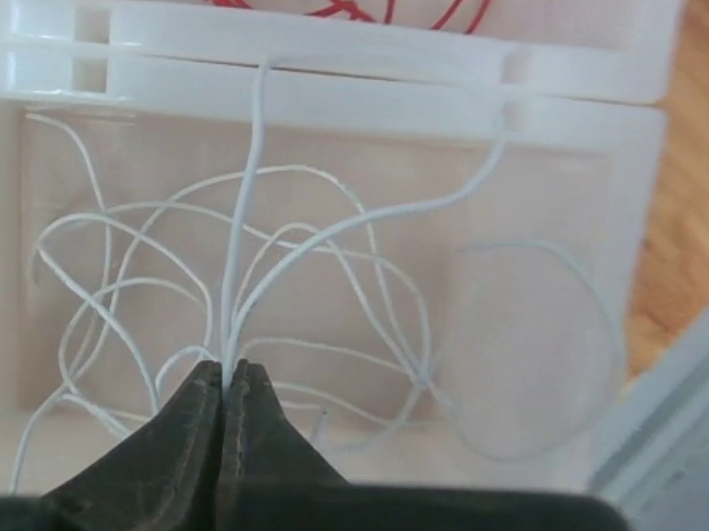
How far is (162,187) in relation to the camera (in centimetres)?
20.8

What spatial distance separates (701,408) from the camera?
29.7 centimetres

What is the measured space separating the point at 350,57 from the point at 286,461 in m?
0.089

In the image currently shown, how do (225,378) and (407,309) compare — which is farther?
(407,309)

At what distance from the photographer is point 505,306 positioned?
19.0cm

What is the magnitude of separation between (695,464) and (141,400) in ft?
0.774

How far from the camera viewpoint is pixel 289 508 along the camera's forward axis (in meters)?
0.033

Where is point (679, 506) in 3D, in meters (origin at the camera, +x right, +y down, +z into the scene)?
(0.135, 0.102, 0.302)

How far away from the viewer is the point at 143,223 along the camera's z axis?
208 mm

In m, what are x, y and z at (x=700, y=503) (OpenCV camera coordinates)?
(0.143, 0.100, 0.301)

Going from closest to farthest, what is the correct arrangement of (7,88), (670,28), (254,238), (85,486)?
(85,486) < (7,88) < (670,28) < (254,238)

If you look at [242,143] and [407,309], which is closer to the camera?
[242,143]

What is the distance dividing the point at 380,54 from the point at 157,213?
96 millimetres

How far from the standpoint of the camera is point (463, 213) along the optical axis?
233mm

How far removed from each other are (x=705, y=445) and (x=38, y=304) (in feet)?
0.915

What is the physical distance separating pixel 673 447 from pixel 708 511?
0.030 meters

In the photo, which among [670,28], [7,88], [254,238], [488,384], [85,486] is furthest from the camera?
[254,238]

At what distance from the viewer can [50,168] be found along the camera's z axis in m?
0.198

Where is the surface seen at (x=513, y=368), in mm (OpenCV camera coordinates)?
(41, 27, 184)

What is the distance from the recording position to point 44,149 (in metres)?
0.197

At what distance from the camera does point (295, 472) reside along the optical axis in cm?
8.4

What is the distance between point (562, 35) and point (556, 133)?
0.039 metres

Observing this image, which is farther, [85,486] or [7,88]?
[7,88]
